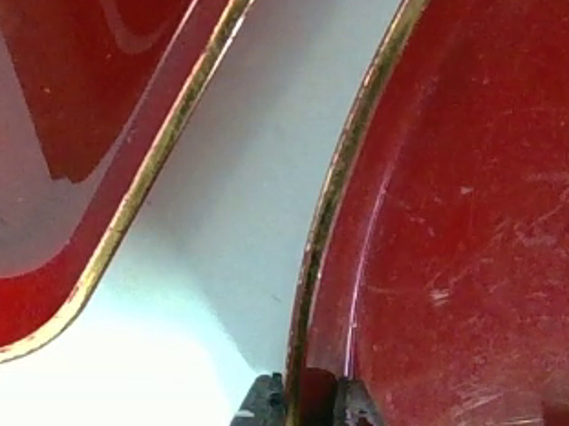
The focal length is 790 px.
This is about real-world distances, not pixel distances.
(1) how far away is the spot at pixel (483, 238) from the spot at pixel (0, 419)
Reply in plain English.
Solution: I get 10.5 centimetres.
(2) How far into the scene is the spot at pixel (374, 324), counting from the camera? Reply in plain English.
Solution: The spot at pixel (374, 324) sits about 13.4 centimetres away.
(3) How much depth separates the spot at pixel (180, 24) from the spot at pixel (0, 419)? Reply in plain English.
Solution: Depth difference is 3.3 centimetres.
